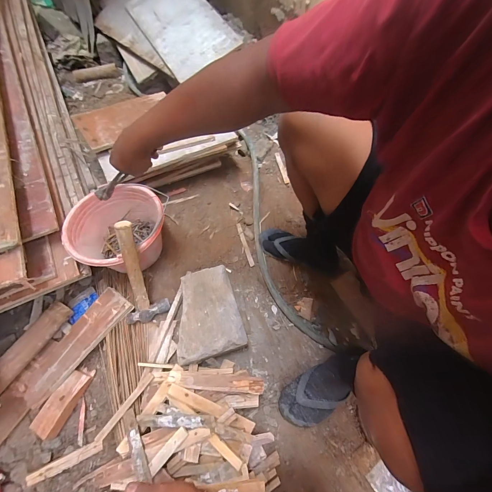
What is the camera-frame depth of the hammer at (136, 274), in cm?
64.0
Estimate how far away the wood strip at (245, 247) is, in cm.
85.7
